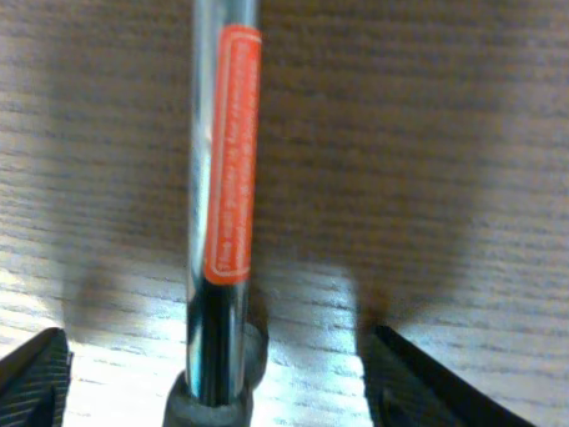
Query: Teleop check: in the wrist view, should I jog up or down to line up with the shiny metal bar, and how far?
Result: 2.8cm up in the tool frame.
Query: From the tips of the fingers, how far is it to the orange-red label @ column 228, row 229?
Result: That's about 4.9cm.
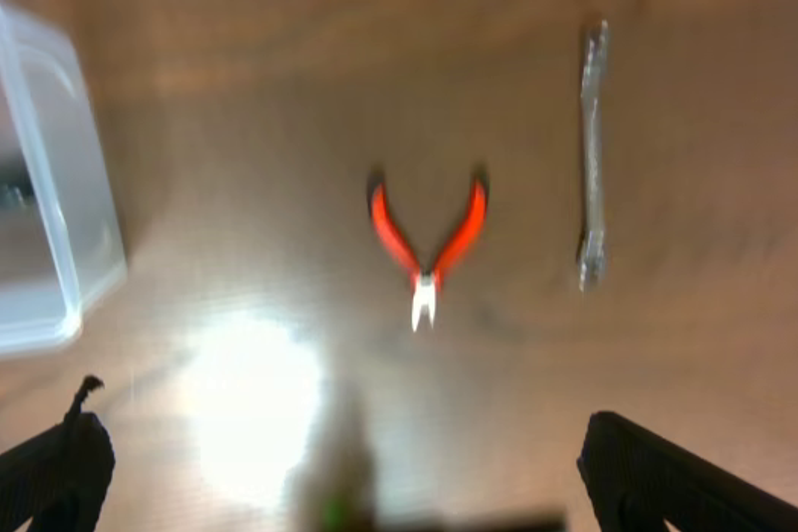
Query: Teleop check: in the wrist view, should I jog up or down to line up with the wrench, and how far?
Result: 8.1cm up in the tool frame.
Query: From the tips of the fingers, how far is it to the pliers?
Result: That's about 27.2cm.
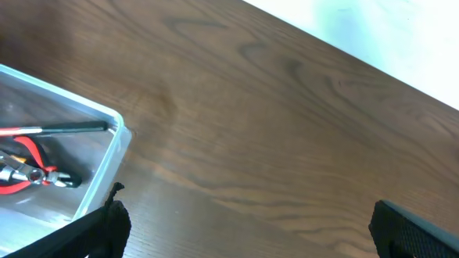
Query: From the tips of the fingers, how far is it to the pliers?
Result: That's about 38.5cm.
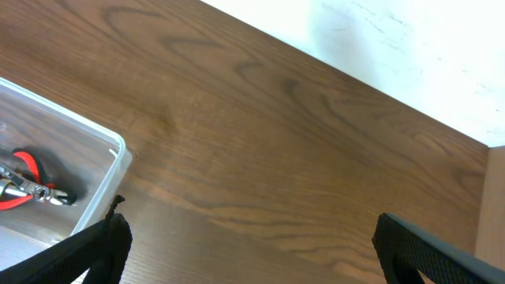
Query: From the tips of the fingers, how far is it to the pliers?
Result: That's about 37.7cm.
